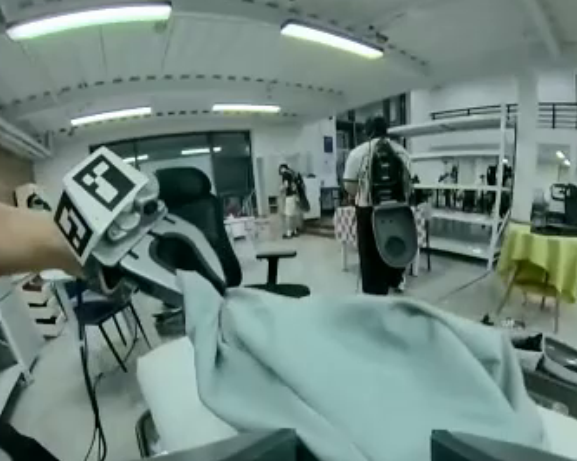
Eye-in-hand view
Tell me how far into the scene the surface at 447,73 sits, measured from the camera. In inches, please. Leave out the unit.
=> 138.7
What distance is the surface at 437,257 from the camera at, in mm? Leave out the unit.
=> 3310
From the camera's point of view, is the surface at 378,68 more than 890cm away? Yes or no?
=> No
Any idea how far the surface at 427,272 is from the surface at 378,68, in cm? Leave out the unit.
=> 326.9
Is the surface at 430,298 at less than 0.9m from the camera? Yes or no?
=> No
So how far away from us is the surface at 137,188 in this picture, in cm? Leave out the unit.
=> 31.0
